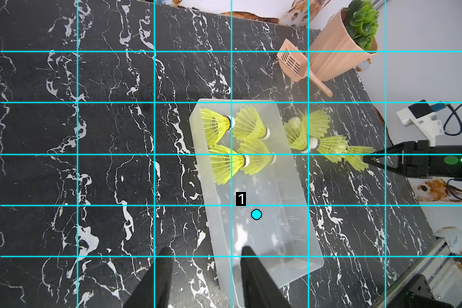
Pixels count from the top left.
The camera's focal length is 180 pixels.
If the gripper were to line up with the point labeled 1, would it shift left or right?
right

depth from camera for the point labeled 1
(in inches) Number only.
13.2

